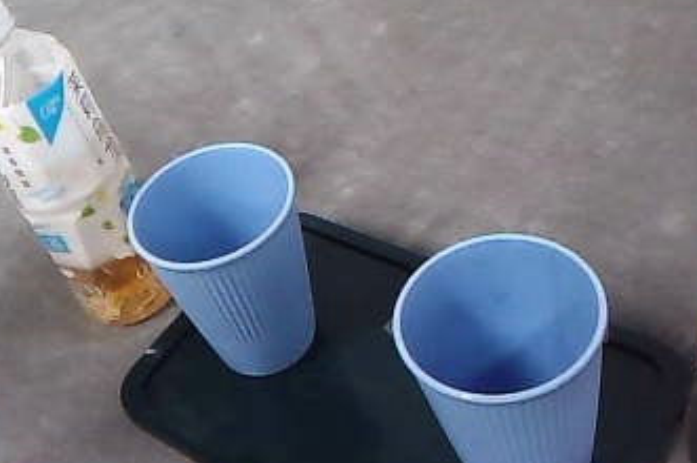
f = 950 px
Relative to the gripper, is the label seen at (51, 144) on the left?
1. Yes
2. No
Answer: 1
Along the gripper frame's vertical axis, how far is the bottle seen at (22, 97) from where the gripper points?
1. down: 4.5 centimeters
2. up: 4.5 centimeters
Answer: 1
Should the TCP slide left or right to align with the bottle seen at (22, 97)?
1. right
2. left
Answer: 2
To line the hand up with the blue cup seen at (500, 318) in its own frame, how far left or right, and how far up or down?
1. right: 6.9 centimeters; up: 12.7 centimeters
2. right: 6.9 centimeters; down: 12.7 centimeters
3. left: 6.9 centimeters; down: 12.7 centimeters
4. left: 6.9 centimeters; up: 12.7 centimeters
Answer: 2
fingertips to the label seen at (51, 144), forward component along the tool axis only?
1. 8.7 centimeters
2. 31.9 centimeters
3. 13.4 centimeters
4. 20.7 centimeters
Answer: 2
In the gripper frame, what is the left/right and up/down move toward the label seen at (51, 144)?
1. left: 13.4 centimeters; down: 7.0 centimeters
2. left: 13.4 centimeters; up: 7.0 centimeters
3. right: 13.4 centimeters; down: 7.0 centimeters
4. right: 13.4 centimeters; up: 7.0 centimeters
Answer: 1
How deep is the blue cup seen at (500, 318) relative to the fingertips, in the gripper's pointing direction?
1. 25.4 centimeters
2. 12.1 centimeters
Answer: 1
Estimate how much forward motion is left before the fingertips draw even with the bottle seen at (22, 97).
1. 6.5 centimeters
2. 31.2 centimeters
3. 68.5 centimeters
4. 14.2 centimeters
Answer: 2
